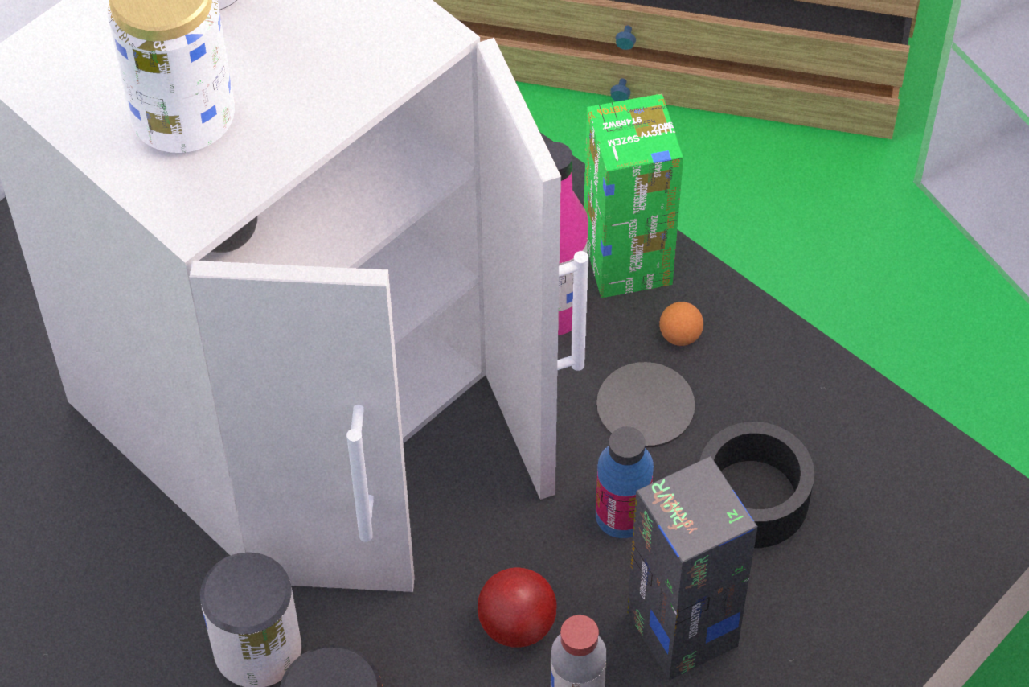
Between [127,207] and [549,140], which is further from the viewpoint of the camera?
[549,140]

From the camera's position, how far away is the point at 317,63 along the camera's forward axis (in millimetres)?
1804

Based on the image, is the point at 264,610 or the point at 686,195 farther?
the point at 686,195

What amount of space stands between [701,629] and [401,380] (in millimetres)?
384

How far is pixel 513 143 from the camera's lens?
1798 mm

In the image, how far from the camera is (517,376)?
6.758 ft

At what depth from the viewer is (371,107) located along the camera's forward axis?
5.843ft

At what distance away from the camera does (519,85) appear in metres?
3.361

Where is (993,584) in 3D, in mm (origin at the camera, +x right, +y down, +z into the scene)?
(411, 207, 2087)

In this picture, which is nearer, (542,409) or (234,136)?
(234,136)

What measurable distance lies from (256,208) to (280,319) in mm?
81

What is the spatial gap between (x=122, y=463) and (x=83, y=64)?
0.473 meters

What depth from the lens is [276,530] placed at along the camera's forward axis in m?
2.005

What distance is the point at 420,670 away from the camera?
6.713ft

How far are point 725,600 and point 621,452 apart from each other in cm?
15.2

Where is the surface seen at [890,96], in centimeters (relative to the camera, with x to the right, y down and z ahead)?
(51.6, -33.8, 333.6)

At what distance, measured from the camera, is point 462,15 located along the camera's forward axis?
3.301 metres
